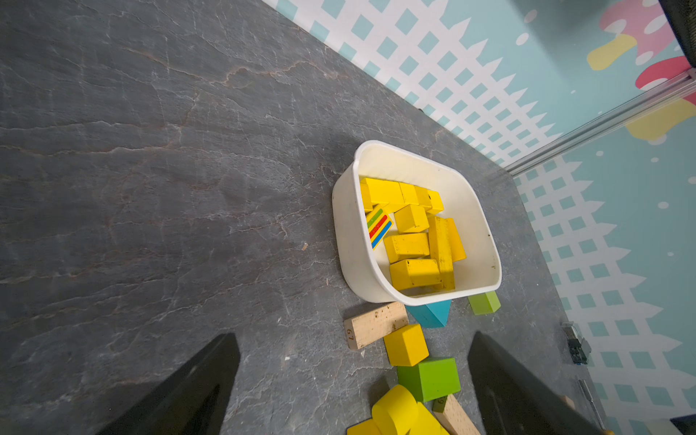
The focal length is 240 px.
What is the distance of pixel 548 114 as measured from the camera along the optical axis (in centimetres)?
63.0

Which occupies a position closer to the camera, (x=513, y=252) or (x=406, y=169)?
(x=406, y=169)

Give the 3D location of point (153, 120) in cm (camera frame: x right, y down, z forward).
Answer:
(-16.3, -7.0, 20.0)

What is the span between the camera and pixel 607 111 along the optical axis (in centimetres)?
63.0

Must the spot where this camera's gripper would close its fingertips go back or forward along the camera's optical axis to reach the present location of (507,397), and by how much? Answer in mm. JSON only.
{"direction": "back", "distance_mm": 22}

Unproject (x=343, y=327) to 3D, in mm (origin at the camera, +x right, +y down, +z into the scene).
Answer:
(-7, 104, 232)

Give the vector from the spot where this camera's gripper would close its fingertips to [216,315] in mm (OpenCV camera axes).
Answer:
(-97, 20, 80)

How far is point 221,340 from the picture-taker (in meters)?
0.087

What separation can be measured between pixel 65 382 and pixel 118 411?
0.029 metres

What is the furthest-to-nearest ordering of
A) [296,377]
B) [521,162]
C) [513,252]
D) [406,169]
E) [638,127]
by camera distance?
1. [521,162]
2. [638,127]
3. [513,252]
4. [406,169]
5. [296,377]

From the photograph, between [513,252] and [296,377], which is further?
[513,252]

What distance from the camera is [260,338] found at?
0.186m

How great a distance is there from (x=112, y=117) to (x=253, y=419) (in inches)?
9.05

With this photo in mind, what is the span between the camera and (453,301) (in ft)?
1.152

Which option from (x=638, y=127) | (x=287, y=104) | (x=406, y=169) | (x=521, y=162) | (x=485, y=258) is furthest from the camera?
(x=521, y=162)

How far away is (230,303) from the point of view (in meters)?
0.183

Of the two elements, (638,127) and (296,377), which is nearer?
(296,377)

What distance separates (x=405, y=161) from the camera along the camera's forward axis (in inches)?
12.13

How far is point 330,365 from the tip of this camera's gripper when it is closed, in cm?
13.8

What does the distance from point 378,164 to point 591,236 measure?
2.255 ft

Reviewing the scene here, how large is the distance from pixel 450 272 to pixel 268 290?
0.236m

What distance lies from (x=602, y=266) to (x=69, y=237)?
92.4 centimetres

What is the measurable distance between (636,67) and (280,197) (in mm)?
800

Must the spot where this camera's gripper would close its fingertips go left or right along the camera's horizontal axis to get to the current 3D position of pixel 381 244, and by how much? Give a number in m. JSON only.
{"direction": "right", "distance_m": 0.038}

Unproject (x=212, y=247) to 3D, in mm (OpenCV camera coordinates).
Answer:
(-109, 26, 190)

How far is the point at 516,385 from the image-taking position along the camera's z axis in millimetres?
70

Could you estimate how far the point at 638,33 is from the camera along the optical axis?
0.468 metres
